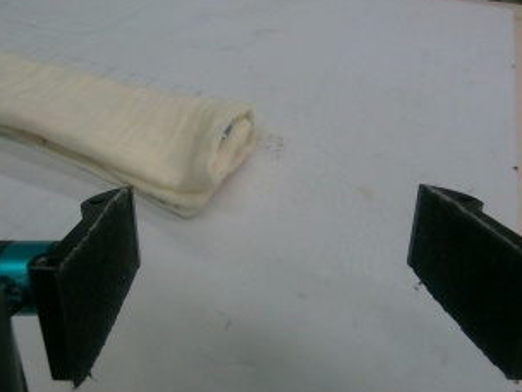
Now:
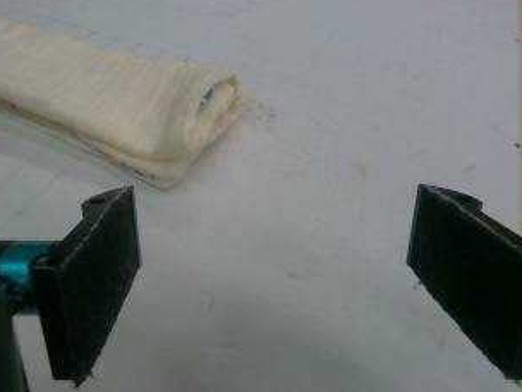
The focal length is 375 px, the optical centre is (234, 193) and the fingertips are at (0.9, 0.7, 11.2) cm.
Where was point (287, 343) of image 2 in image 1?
[299, 360]
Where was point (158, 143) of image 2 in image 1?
[184, 176]
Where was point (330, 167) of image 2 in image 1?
[337, 193]
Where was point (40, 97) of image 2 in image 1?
[74, 133]
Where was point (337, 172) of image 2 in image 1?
[343, 197]
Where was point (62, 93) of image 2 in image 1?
[93, 130]
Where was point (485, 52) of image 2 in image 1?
[482, 78]
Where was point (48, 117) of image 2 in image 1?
[79, 152]
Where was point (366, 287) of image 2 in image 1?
[373, 307]
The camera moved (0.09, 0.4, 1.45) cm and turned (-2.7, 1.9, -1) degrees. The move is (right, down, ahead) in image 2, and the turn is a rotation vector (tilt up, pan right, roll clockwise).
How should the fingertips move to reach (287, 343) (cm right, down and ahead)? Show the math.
Same point in image 1: (299, 360)
Lens distortion: small
With the camera's turn undone = (299, 360) rotated by (2.7, -1.9, 1) degrees = (282, 339)
Disparity in x = 282 - 287 = -5 px, too small to triangulate
Depth by eye ~ 12.6 cm
Right of the camera = (x - centre x) * depth / focal length = (287 - 234) * 12.6 / 375 = 1.8 cm
Down from the camera = (y - centre y) * depth / focal length = (343 - 193) * 12.6 / 375 = 5.0 cm
From the fingertips = (right, down, depth) - fingertips = (1.8, 5.0, 12.6) - (0.9, 0.7, 11.2) = (0.9, 4.3, 1.4) cm
Between the fingers? no
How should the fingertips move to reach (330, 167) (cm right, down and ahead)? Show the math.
Same point in image 1: (337, 193)
Lens distortion: small
With the camera's turn undone = (337, 193) rotated by (2.7, -1.9, 1) degrees = (324, 177)
Disparity in y = 177 - 167 = 10 px
Pixels from centre = 177 - 193 = -16 px
Depth = (focal length * move down - pixels from centre * move ahead) / disparity = (375 * 0.4 - (-16) * 1.45) / 10 = (150 - (-23.2)) / 10 = 173.2 / 10 = 17.3 cm
Right of the camera = (x - centre x) * depth / focal length = (330 - 234) * 17.3 / 375 = 4.4 cm
Down from the camera = (y - centre y) * depth / focal length = (167 - 193) * 17.3 / 375 = -1.2 cm
From the fingertips = (right, down, depth) - fingertips = (4.4, -1.2, 17.3) - (0.9, 0.7, 11.2) = (3.5, -1.9, 6.1) cm
Between the fingers? no
